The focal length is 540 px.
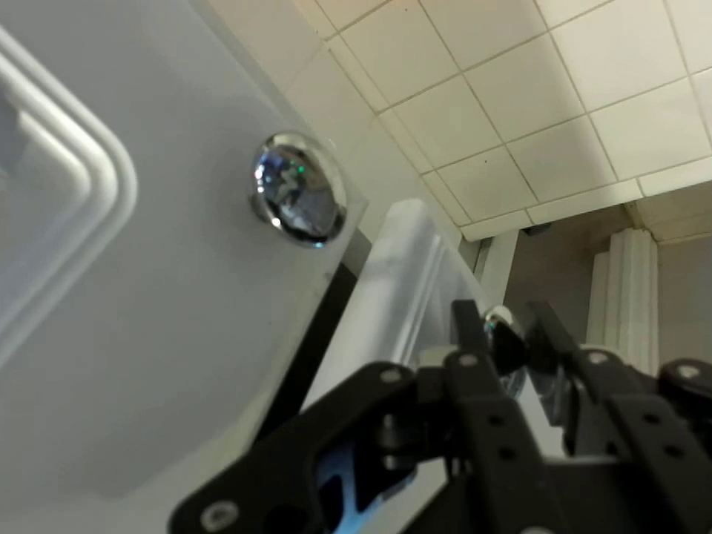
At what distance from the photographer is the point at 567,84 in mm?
614

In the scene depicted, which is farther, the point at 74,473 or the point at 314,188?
the point at 314,188

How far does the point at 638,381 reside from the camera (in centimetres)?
11.6

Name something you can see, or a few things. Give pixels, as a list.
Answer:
- knob (498,317)

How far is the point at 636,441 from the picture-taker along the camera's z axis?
87 millimetres

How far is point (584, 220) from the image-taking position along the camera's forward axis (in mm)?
1977

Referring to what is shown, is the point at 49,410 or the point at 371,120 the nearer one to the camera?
the point at 49,410

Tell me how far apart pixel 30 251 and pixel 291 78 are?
56.5cm

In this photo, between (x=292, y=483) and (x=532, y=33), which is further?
(x=532, y=33)

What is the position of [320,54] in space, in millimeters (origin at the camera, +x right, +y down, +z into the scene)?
(-43, -264, 685)

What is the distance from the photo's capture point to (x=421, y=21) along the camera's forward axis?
624mm

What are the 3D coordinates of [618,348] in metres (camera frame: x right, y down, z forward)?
(0.829, 0.257, 1.655)

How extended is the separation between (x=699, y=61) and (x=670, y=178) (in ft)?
0.512

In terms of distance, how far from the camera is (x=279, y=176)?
0.479ft

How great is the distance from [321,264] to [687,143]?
0.617 m

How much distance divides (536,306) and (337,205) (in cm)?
6.5

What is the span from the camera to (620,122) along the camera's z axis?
62.6cm

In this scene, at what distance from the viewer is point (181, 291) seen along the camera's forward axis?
0.133 metres
